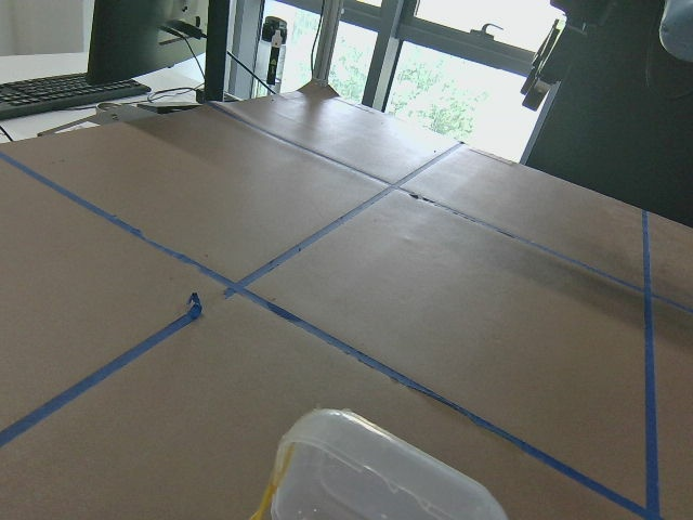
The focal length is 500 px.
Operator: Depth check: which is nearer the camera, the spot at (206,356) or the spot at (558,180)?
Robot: the spot at (206,356)
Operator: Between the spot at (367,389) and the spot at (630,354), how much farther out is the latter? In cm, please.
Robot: 13.6 cm
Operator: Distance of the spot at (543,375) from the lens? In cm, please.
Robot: 49.7 cm
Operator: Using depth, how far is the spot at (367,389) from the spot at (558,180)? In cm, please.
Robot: 82.5 cm
